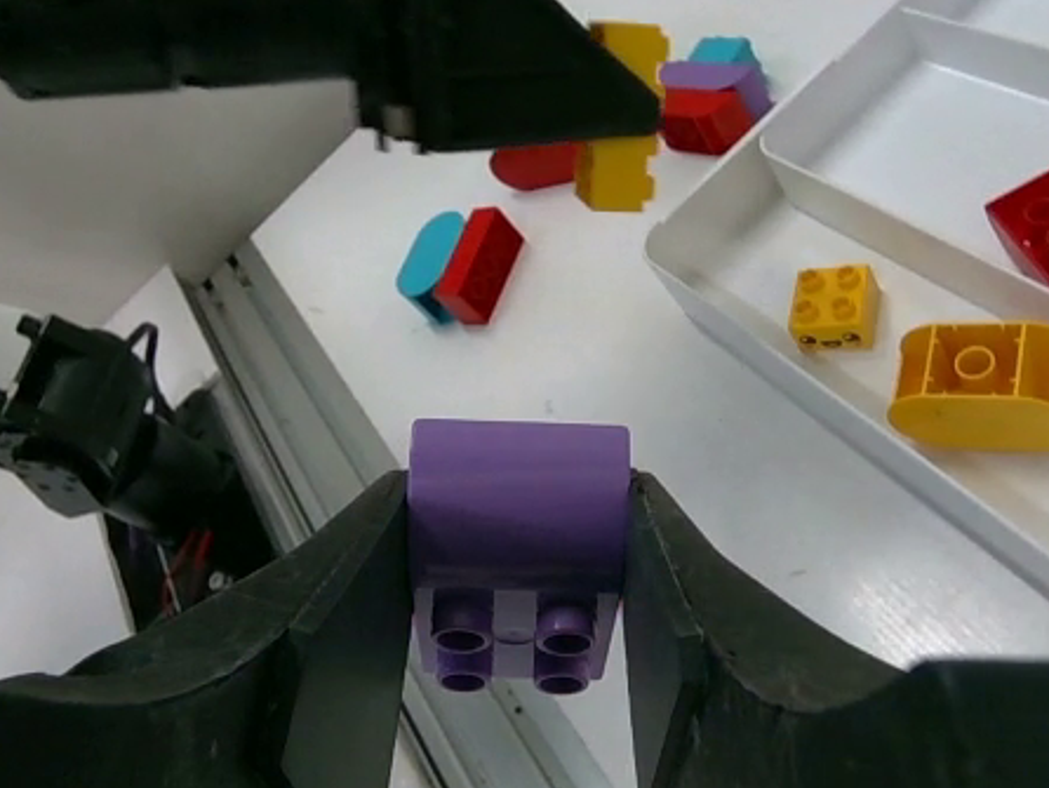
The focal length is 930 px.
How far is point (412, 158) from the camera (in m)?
0.686
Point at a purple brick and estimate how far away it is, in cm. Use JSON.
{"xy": [516, 488], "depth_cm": 13.1}
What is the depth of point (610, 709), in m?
0.370
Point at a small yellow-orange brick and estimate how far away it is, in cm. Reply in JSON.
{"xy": [833, 304], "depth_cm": 38.9}
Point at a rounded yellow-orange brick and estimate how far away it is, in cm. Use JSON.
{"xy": [989, 382], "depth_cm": 31.4}
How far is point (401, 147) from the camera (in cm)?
70.7
